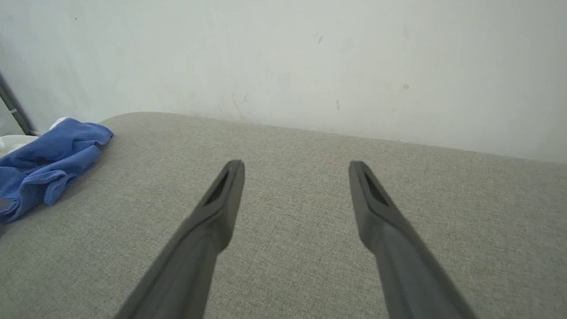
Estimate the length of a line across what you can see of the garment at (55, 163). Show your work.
True size ~ 18.2 cm
Edge pixels: (0, 197), (110, 131)
Apparent size = sqrt((110 - 0)**2 + (197 - 131)**2) = 128 px
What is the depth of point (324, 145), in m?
0.40
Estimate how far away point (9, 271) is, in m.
0.26
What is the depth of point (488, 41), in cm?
38.5
